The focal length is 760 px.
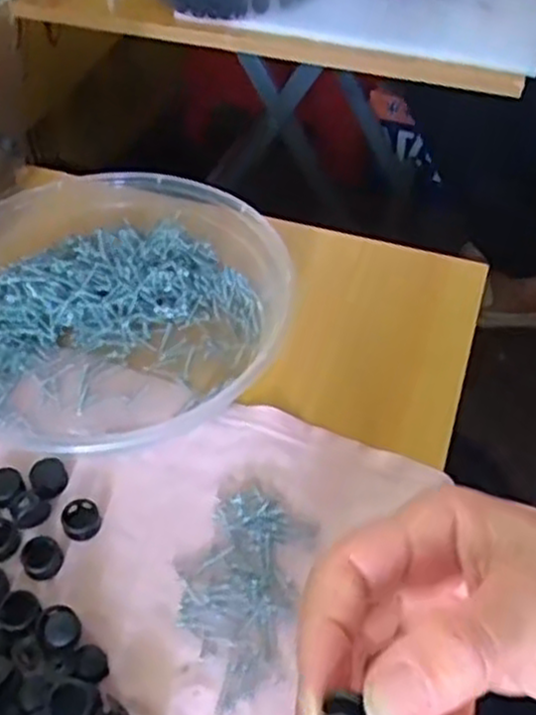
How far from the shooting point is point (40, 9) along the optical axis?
82.8 cm

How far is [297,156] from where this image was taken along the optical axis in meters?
1.08

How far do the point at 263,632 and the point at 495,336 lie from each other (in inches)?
35.24

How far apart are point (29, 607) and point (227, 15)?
63.1cm

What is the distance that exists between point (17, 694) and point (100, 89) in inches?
43.68

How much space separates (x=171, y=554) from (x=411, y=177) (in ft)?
3.46

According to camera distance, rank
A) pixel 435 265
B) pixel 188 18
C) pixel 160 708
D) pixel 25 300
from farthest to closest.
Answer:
pixel 188 18 > pixel 435 265 > pixel 25 300 > pixel 160 708

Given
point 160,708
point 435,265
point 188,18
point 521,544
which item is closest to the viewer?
point 521,544

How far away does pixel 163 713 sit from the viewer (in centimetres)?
29.9

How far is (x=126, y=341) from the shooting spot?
416 millimetres

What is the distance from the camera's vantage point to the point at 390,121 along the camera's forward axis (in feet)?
4.05

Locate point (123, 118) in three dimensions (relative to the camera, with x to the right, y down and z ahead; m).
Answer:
(-0.246, -0.408, 1.257)

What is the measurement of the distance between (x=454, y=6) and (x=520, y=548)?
27.68 inches

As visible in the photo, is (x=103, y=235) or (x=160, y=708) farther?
(x=103, y=235)

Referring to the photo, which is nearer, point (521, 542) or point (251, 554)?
point (521, 542)

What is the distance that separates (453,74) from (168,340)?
0.45 metres

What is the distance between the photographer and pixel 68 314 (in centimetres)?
41.6

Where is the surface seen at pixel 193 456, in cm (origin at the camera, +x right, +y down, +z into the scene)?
(-3.7, 4.9, 37.4)

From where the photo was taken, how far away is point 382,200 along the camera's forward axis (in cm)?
122.6

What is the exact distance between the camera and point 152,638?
32.0cm

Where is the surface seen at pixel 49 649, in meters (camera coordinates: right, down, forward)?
(-0.087, 0.115, 0.304)

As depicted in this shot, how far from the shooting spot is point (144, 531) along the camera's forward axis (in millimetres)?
352

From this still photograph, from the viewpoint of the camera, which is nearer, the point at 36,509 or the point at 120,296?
the point at 36,509
